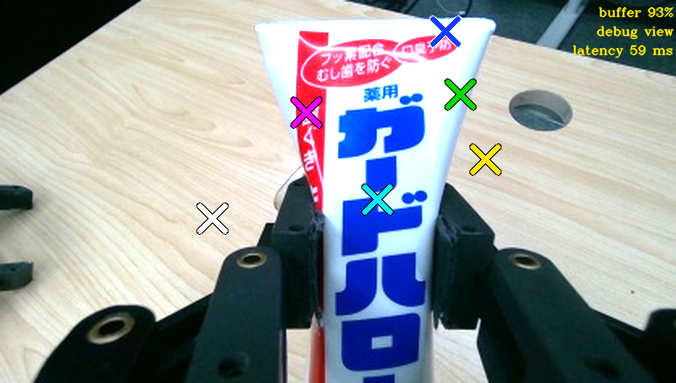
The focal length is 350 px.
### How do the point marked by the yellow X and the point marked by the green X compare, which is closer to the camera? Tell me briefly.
That's the point marked by the green X.

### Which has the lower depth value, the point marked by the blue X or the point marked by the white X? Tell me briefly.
I'd say the point marked by the blue X.

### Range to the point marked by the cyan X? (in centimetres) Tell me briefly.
8.1 centimeters or so.

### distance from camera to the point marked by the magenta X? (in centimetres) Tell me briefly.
Roughly 7.8 centimeters from the viewpoint.

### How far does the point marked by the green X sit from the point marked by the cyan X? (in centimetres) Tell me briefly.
Roughly 2.9 centimeters.

